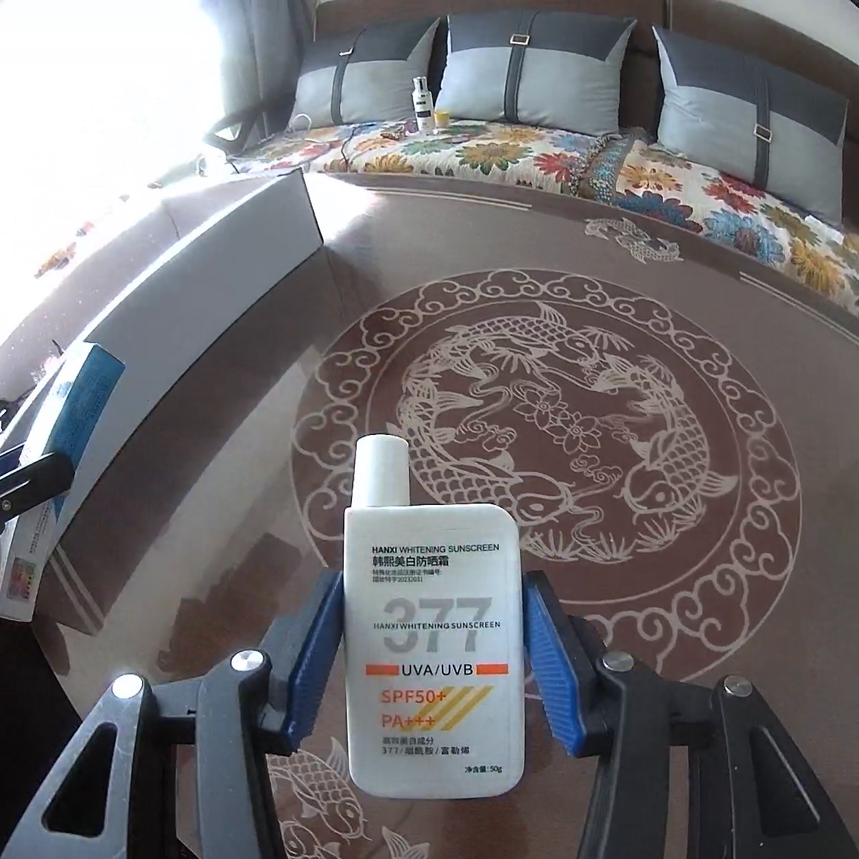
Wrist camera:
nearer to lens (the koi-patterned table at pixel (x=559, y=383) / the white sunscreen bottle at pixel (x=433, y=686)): white sunscreen bottle
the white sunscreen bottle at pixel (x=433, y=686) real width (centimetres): 4.7
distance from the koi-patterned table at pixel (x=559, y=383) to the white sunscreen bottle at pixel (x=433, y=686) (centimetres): 22.7
